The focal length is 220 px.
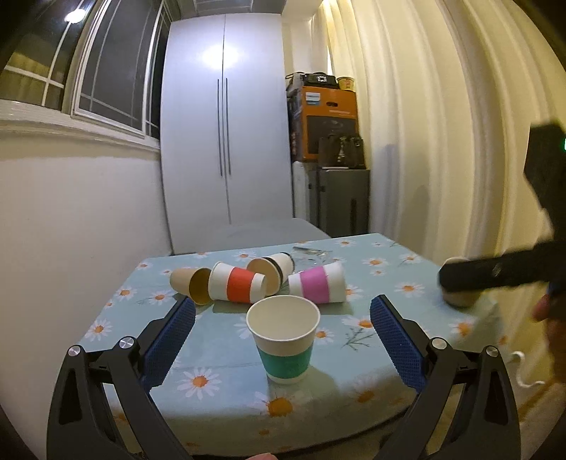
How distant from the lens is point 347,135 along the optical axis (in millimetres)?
1250

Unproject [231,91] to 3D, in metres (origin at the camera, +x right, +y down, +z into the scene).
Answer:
(-0.400, -1.114, 1.368)

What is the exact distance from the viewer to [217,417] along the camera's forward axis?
169mm

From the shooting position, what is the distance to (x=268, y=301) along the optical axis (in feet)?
0.779

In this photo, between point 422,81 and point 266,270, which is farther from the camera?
point 422,81

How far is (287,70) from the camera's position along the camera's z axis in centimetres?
151.1

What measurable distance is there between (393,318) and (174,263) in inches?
23.48

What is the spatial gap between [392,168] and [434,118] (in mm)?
388

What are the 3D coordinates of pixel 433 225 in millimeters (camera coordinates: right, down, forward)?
(743, -60, 905)

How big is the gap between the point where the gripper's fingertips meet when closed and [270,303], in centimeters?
11.5

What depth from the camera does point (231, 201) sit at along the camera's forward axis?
64.16 inches

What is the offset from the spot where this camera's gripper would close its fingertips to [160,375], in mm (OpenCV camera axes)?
(-51, 22, -65)

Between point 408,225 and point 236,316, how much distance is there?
3.390 feet

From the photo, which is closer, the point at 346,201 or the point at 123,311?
the point at 123,311

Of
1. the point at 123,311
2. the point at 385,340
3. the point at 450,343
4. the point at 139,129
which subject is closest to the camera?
the point at 385,340

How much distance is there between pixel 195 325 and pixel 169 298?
116 mm

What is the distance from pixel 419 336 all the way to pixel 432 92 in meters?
1.143

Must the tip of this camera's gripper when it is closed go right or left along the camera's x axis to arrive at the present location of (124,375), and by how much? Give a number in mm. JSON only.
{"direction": "left", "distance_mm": 53}

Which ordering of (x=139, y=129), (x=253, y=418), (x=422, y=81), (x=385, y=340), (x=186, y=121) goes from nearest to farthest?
(x=385, y=340) < (x=253, y=418) < (x=422, y=81) < (x=139, y=129) < (x=186, y=121)

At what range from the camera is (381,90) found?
0.995 metres

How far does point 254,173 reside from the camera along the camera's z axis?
5.262 ft

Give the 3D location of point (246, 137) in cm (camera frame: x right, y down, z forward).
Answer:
(-28.7, -75.2, 150.6)

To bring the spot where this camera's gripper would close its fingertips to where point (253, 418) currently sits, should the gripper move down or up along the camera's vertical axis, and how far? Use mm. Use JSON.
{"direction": "down", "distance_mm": 161}

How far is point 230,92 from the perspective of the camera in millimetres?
1369

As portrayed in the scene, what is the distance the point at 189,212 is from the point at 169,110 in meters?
0.841

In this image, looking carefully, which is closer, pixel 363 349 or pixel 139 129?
pixel 363 349

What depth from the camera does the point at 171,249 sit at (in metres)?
1.638
